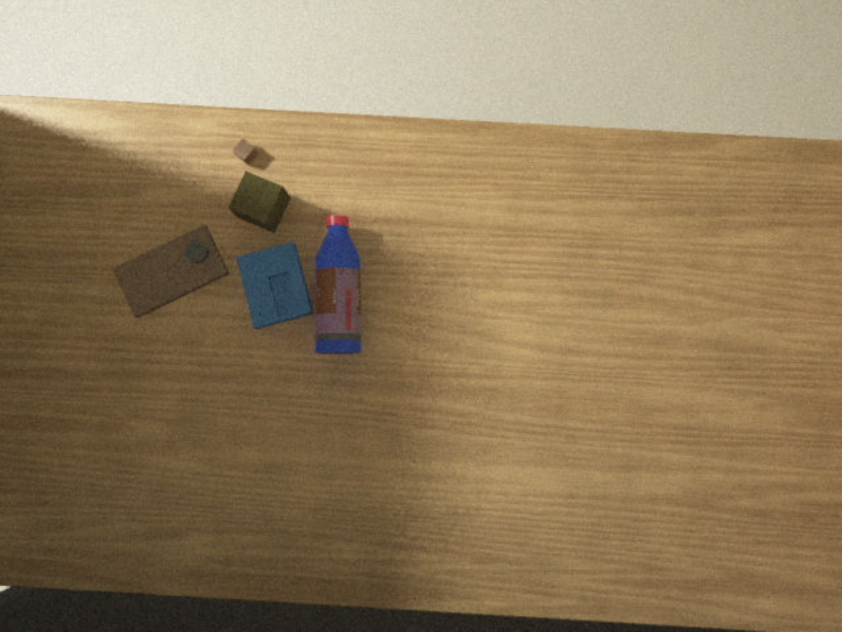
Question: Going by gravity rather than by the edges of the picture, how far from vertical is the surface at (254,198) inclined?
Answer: 90°

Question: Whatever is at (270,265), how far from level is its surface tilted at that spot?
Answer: 0°

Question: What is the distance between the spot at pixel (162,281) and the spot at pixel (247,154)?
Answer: 20.5 cm

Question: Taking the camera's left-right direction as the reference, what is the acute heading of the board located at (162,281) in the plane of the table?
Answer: 26°

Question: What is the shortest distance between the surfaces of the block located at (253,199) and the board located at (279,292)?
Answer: 2.2 cm

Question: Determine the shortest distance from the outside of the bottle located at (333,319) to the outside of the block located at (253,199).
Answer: 6.3 cm

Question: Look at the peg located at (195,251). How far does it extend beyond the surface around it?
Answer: 1.2 cm

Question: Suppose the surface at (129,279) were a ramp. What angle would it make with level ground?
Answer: 0°

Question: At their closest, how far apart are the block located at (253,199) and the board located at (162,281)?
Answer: 4.3 cm

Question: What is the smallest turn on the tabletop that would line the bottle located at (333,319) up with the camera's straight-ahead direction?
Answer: 0°

